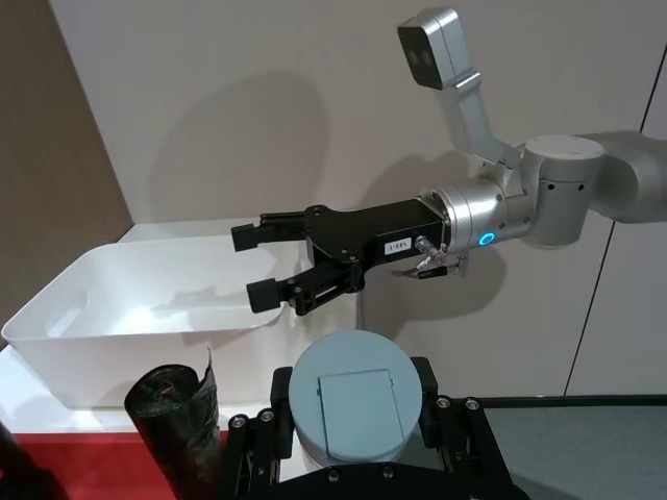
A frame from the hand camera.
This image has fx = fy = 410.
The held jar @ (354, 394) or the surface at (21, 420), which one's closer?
That would be the held jar @ (354, 394).
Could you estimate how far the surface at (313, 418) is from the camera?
Approximately 15.3 centimetres.
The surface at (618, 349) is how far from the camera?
Maybe 98.3 centimetres.
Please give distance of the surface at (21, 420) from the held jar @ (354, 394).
It's about 48.9 centimetres.
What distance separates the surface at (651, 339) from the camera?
The camera is 96.2 centimetres from the surface at (651, 339).
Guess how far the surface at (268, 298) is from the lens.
It's 24.9 centimetres away.
